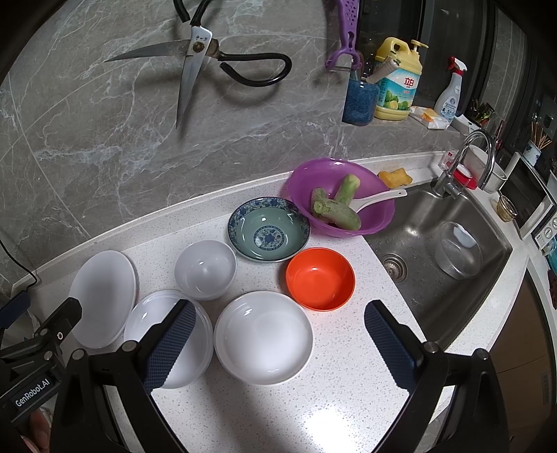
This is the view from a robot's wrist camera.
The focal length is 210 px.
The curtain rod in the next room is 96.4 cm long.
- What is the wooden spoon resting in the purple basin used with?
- The utensil resting in the purple basin is white, and it doesn't look wooden.
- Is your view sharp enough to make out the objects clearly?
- Yes, the image is mostly sharp and evenly lit, so the objects are easy to make out.
- Distance of the shallow white plate at [141, 314] from camera < 20 cm?
- No
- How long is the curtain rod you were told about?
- The curtain rod is 96.4 cm long.
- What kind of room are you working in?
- A kitchen
